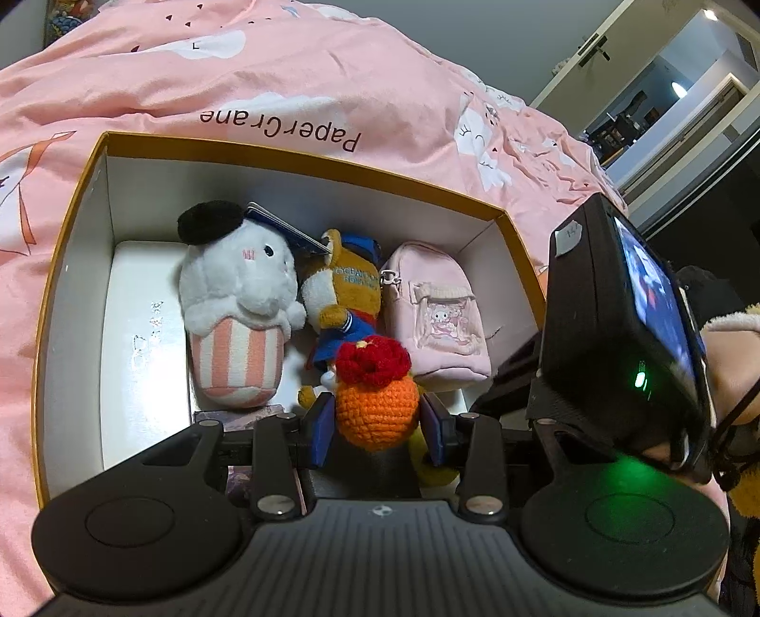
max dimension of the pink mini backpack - 0.120 metres
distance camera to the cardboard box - 0.148 metres
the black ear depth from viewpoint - 0.165 metres
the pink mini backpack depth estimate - 0.253 metres
